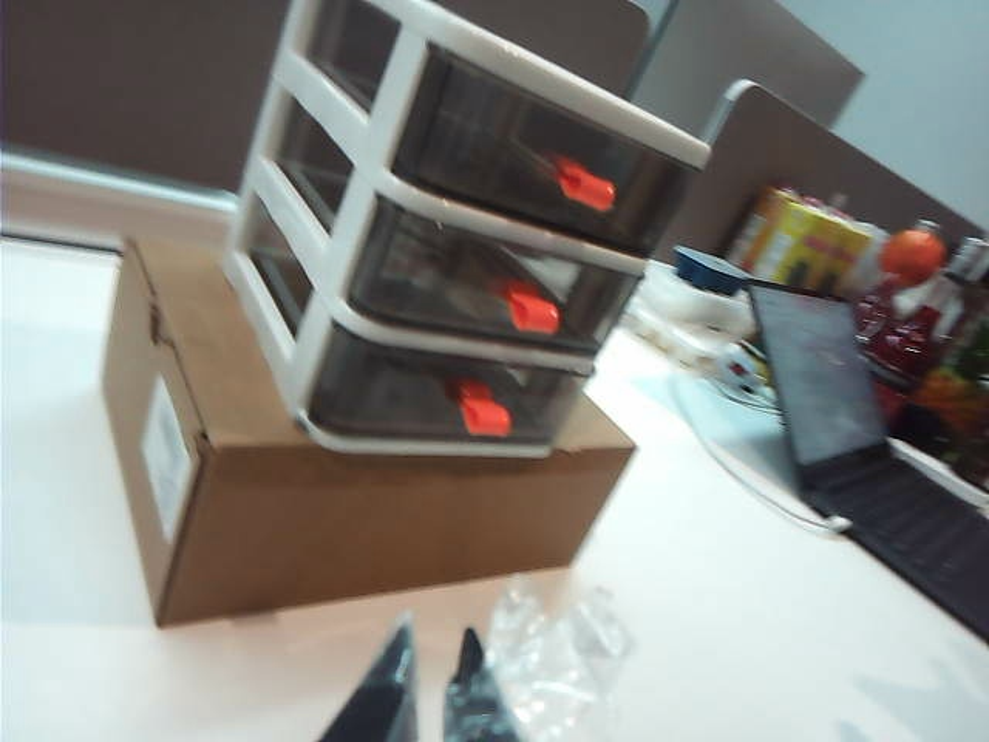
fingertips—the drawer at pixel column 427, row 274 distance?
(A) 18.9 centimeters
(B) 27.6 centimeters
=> A
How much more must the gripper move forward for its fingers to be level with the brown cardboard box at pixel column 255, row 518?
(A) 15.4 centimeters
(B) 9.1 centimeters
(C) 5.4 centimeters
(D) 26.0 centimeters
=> A
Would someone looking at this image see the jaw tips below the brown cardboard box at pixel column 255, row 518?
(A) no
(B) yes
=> B
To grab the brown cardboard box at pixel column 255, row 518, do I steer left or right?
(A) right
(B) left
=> B
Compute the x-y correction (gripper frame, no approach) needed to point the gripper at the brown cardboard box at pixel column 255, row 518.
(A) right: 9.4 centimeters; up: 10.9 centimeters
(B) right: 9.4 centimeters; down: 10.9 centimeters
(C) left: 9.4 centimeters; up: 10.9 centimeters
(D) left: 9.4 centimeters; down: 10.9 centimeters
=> D
